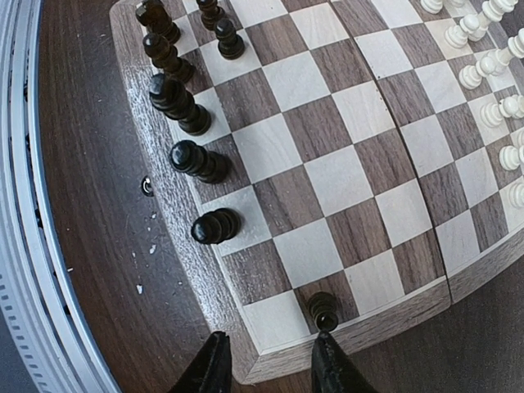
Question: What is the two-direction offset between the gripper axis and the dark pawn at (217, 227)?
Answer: 22 millimeters left, 29 millimeters up.

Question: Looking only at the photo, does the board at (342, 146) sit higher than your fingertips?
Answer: Yes.

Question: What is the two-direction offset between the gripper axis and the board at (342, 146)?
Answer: 39 millimeters right, 52 millimeters up.

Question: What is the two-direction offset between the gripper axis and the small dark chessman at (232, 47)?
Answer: 21 millimeters left, 106 millimeters up.

